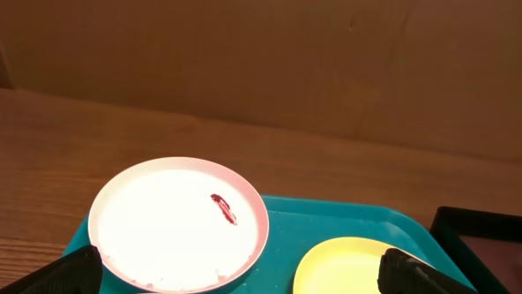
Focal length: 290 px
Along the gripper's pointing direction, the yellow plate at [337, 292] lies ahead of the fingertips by 124 mm.
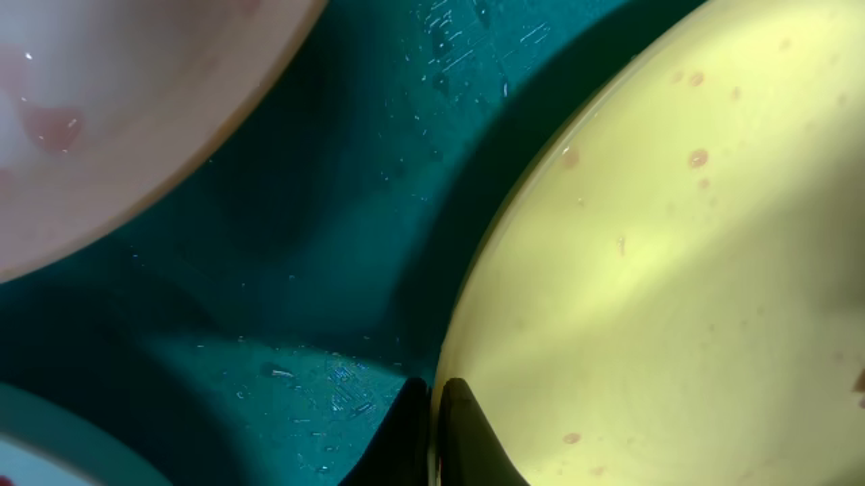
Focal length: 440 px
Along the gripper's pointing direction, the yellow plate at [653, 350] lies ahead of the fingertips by 16 mm.
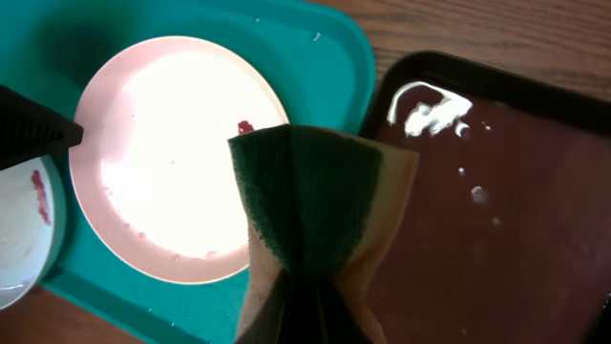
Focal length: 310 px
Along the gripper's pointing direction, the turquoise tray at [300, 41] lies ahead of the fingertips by 174 mm.
